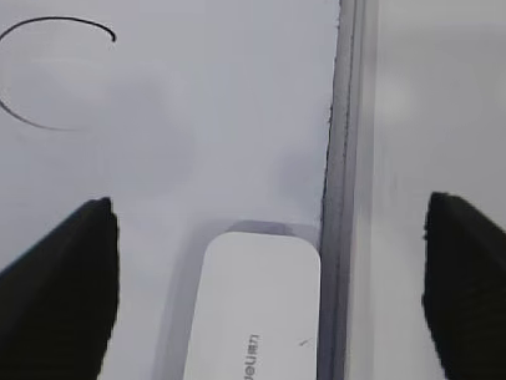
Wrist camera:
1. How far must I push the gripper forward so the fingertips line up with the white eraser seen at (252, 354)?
Roughly 4.5in.
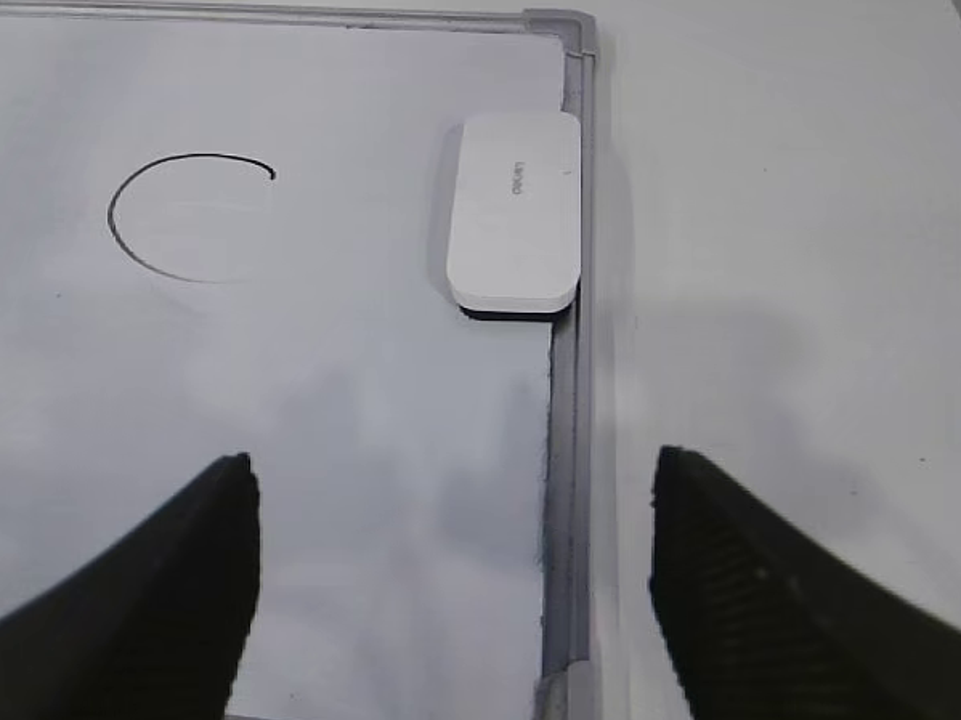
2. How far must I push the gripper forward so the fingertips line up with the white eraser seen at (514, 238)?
Roughly 10.5in.
